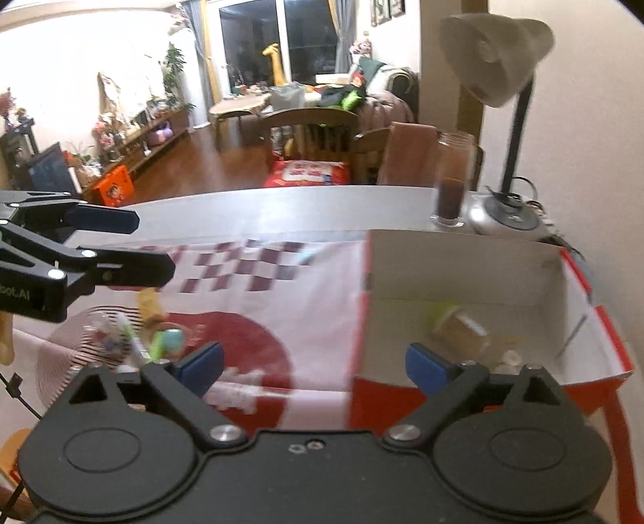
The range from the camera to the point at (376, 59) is 322 cm.
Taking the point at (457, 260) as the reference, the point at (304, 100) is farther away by 189 cm.
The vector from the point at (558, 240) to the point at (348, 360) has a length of 43 cm.
